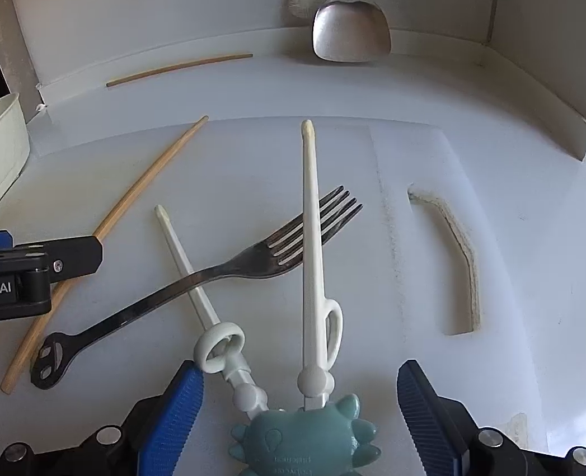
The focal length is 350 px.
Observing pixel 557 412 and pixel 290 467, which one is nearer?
pixel 290 467

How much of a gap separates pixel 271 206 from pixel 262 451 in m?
0.128

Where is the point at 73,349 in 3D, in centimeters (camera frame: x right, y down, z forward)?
(-10.2, 4.8, 12.9)

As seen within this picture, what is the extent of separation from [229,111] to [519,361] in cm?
29.7

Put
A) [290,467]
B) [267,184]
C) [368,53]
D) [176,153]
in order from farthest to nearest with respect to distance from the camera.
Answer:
[368,53]
[176,153]
[267,184]
[290,467]

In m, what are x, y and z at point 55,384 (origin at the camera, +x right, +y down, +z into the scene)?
(-0.109, 0.062, 0.118)

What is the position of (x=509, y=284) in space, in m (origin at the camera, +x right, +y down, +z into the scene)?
(0.107, 0.020, 0.146)

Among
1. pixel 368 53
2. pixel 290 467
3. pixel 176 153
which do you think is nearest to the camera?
pixel 290 467

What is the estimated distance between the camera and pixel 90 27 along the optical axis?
40.3cm

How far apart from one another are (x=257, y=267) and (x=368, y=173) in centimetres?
9.6

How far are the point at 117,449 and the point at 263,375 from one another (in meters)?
0.068

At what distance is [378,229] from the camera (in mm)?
172

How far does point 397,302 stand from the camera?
0.141 metres

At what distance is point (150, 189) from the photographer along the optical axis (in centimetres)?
21.0

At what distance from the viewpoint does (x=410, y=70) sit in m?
0.385

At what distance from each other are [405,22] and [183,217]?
0.445 m

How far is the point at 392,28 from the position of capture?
0.422 m

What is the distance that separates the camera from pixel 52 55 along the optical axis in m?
0.422

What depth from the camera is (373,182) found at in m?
0.199

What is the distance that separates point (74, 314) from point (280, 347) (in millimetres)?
107

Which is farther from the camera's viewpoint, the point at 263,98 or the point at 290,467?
the point at 263,98

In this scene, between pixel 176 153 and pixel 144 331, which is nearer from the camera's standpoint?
pixel 144 331

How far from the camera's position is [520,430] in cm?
9.7
